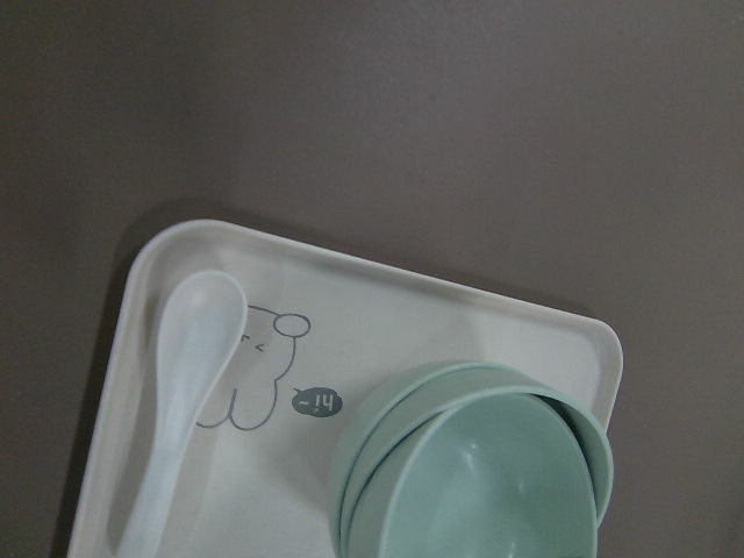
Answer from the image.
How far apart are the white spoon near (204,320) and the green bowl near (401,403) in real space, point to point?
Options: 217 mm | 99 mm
99 mm
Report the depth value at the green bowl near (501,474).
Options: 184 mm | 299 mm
299 mm
